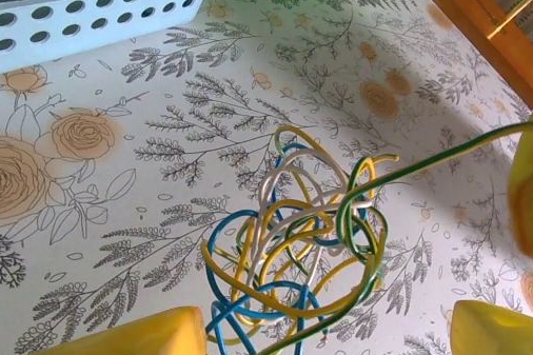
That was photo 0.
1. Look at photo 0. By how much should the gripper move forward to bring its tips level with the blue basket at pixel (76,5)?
5.1 in
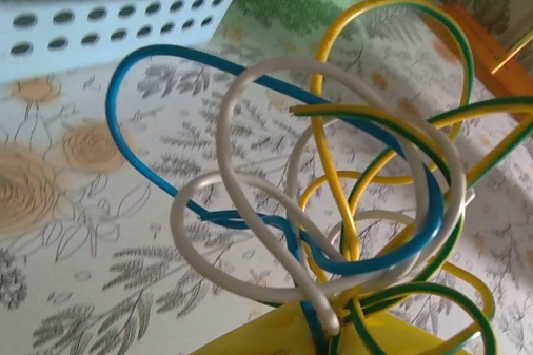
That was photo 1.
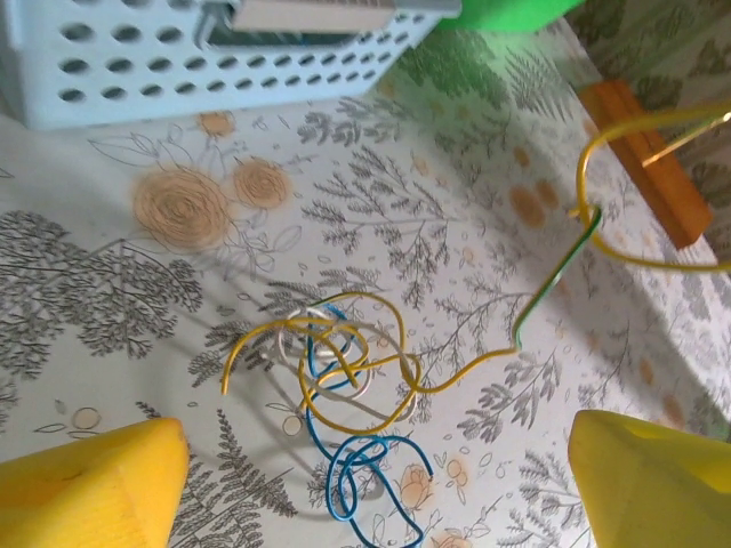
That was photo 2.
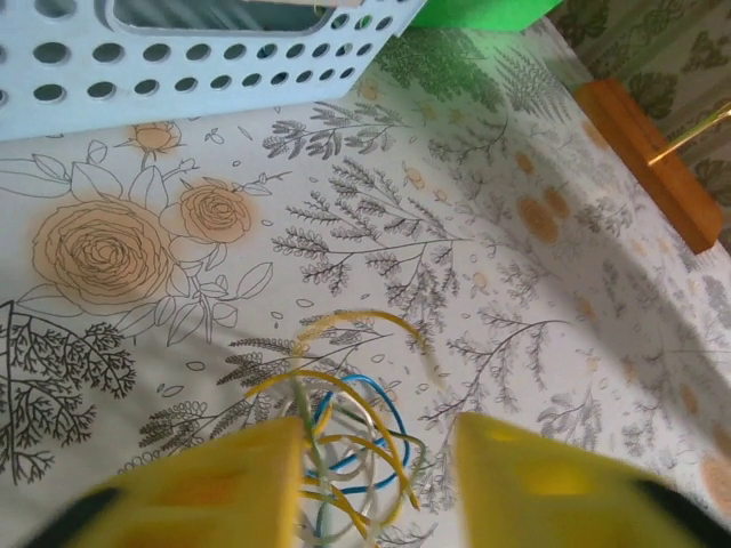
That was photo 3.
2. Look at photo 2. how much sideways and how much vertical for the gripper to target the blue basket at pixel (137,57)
3.4 in to the left, 2.9 in up
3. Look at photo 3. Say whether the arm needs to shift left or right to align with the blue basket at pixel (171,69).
left
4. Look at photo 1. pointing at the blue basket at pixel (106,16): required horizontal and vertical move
3.9 in to the left, 2.2 in up
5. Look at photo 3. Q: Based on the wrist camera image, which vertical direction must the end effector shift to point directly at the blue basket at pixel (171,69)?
up
